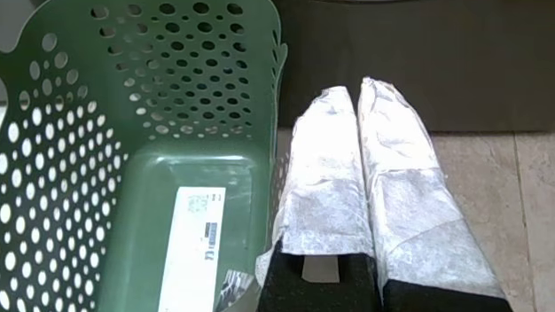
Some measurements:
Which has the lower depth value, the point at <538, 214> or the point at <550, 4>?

The point at <550, 4>.

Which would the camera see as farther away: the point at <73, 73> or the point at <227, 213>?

The point at <227, 213>.

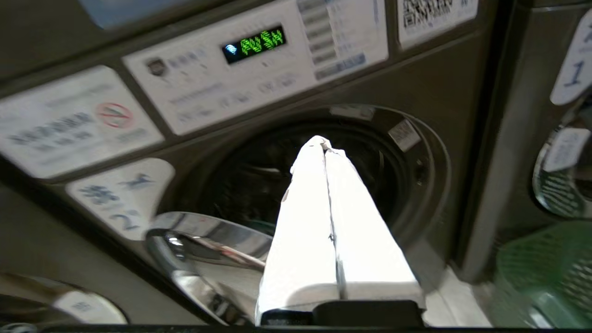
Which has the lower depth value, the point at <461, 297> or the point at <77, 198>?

The point at <77, 198>.

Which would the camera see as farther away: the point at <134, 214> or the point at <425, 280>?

The point at <425, 280>.

